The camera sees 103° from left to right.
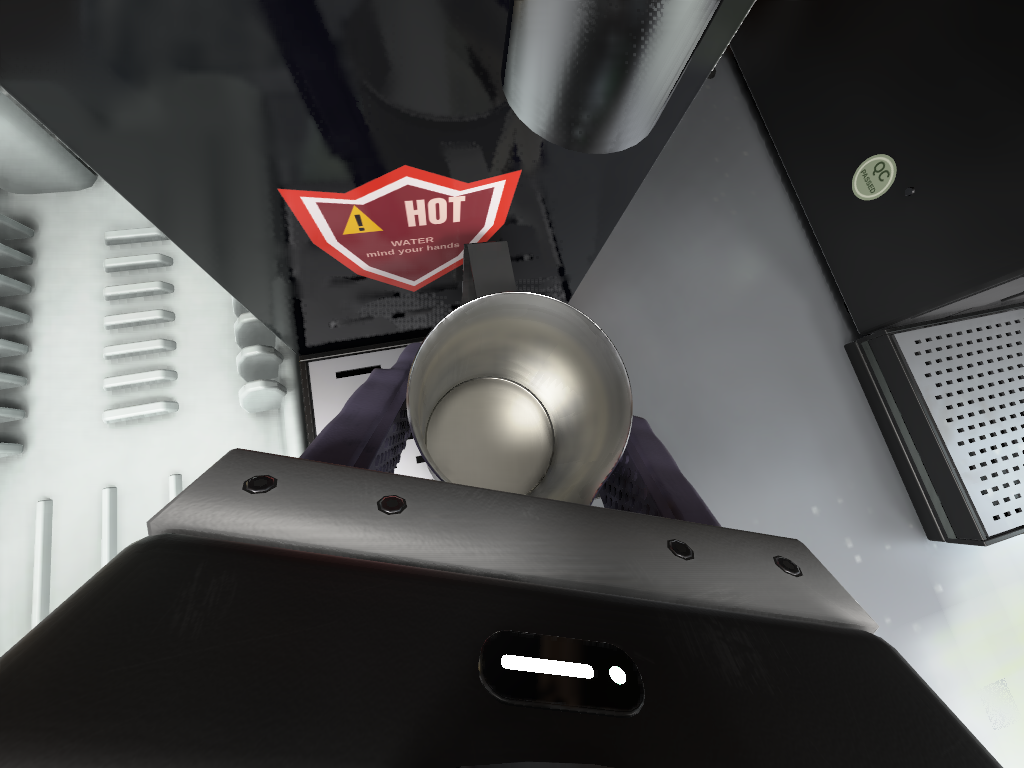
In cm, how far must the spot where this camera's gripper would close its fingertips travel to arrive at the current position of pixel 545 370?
1.9

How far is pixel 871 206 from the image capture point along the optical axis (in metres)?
0.309

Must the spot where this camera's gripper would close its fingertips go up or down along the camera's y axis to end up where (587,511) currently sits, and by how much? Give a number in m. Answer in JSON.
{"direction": "down", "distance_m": 0.023}

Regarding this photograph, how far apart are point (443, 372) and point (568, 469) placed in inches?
2.62

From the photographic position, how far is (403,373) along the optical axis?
0.141m

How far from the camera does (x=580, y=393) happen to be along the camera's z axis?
167 millimetres

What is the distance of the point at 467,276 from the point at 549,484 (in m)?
0.098

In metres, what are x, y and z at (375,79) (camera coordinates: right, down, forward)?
(-0.031, -0.068, 0.091)

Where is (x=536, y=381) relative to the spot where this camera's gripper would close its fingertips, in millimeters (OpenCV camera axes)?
(15, -2, 23)

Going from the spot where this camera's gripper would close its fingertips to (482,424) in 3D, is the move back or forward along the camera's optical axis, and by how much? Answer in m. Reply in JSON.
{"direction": "forward", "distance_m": 0.034}

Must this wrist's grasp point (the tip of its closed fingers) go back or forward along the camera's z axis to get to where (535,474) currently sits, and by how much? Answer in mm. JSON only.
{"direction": "forward", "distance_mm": 32}

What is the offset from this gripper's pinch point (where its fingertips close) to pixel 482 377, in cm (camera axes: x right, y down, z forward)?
(-1.4, -0.4, 4.1)

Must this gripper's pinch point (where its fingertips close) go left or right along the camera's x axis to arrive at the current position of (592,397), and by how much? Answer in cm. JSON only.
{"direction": "right", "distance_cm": 3.3}

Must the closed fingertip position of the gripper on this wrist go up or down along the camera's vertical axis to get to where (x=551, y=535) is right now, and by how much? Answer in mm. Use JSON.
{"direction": "down", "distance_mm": 25}

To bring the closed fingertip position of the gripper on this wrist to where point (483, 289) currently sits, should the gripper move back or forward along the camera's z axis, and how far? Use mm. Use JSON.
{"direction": "back", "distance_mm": 48}

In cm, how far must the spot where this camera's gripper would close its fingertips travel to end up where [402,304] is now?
6.4

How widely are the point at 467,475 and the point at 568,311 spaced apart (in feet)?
0.378

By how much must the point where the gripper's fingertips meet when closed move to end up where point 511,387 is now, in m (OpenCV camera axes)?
(0.002, 0.002, 0.042)

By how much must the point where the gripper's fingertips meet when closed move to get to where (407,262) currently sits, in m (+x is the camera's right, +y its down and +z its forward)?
(-0.039, -0.049, -0.024)

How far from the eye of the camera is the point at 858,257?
1.066 ft
